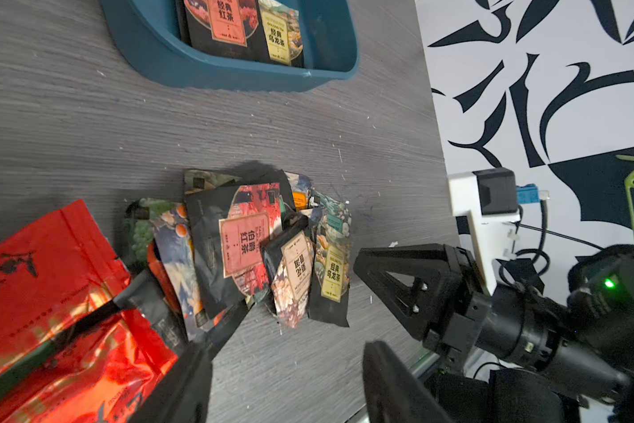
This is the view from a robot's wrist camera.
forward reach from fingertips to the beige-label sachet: 14.6cm
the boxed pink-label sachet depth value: 26.5cm
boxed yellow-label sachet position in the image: [278, 34]
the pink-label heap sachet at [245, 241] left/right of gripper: Left
